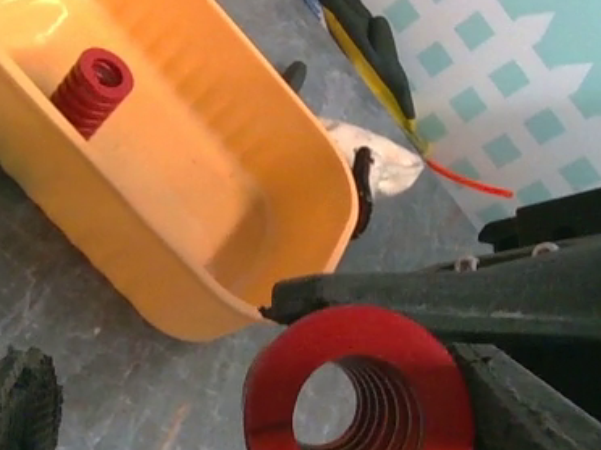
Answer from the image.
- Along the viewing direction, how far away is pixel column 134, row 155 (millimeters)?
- approx. 357 mm
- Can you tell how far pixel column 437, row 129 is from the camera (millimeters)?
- approx. 690 mm
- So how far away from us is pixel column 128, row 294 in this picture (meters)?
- approx. 0.303 m
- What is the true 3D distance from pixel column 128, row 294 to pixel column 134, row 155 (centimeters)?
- approx. 9.3 cm
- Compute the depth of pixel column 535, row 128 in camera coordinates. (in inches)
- approx. 25.5 in
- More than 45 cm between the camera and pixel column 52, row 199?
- no
